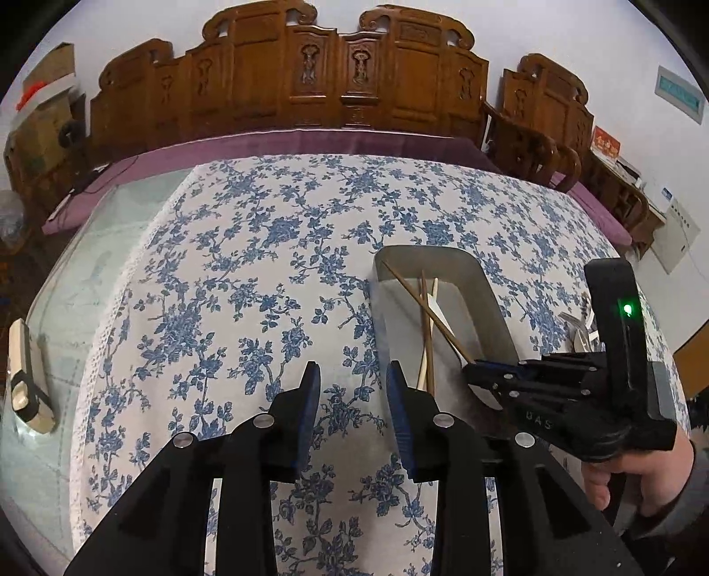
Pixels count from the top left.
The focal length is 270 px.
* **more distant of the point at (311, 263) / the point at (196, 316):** the point at (311, 263)
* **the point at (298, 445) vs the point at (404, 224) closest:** the point at (298, 445)
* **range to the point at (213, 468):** 2.6 inches
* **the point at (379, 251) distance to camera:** 11.0 inches
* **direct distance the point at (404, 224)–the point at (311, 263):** 6.3 inches
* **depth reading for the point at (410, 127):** 40.3 inches
